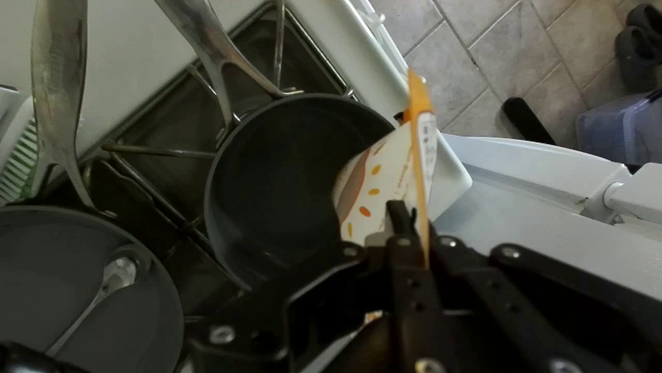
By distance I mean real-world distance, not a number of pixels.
A straight line from the point at (x=1, y=339) to the point at (x=549, y=244) would be 486 mm long.
A straight line from the point at (x=169, y=92) to the point at (x=102, y=105) would be 57 mm long.
A straight line from the point at (x=619, y=237) to the point at (x=171, y=319) would be 380 mm long.
The depth of the point at (x=171, y=319) is 322 mm.
The point at (x=102, y=105) sits 339 mm from the camera.
Along the camera's viewing axis, the point at (x=549, y=244) is 356 mm out.
The z-distance from the camera to the point at (x=1, y=339) is 316 mm.
From the lens, the point at (x=586, y=79) is about 1606 mm away.
